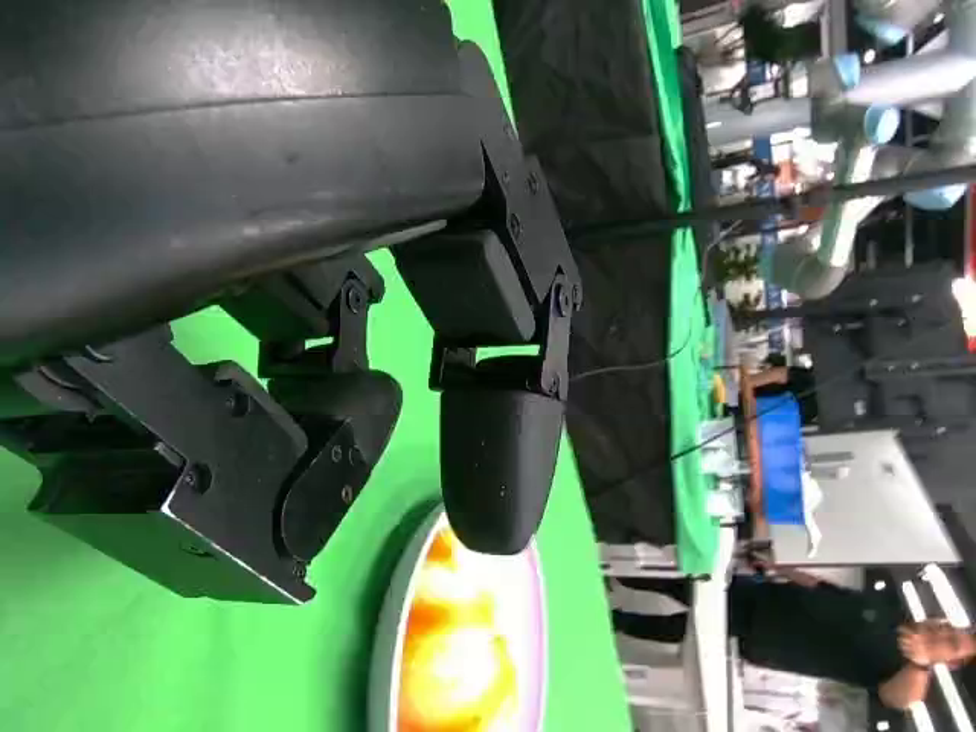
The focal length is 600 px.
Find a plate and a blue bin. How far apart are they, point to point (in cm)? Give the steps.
Plate: at (462, 644), depth ≈ 29.3 cm
Blue bin: at (781, 427), depth ≈ 114.1 cm
Gap in the image plane ≈ 56.1 cm
Depth gap = 114.1 - 29.3 = 84.8 cm
Distance = √(gap in the image plane² + depth gap²) = √(56.1² + 84.8²) = 101.7 cm
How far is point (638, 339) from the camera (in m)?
1.000
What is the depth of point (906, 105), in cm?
145.1
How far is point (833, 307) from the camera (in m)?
2.415
